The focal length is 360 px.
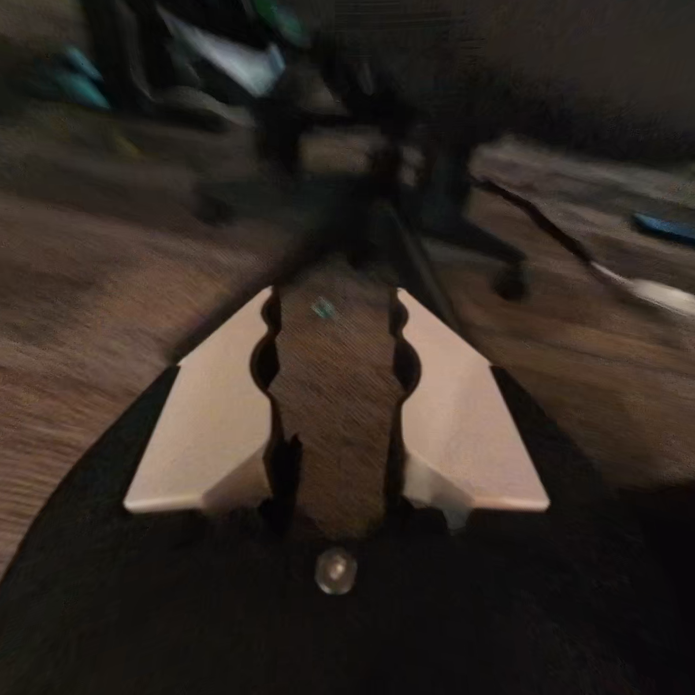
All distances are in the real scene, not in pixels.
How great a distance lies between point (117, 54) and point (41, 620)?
1234mm

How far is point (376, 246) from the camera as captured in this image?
516mm

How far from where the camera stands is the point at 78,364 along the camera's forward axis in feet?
1.501

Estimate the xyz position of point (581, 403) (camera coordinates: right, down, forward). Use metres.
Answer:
(0.388, 0.089, 0.604)

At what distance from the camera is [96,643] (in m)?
0.045

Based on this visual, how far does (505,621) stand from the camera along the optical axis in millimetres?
48

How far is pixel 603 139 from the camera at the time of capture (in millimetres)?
206

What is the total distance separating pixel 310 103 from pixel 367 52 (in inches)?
15.22

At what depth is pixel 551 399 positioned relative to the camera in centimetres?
59.7

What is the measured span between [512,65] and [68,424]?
1.747 ft

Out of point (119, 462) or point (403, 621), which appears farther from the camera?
point (119, 462)

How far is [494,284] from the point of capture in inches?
30.12

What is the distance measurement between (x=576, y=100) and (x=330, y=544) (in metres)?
0.260

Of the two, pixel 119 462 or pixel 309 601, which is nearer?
pixel 309 601

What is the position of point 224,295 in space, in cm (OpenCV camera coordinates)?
(-20.6, -9.0, 58.7)

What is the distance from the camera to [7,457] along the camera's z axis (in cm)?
37.7

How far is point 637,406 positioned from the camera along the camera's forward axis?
2.055ft

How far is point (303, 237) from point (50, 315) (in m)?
0.376

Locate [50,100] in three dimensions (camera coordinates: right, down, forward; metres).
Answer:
(-0.797, -0.667, 0.896)

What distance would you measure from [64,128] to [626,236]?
60.72 inches

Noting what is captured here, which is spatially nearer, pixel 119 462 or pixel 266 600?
pixel 266 600
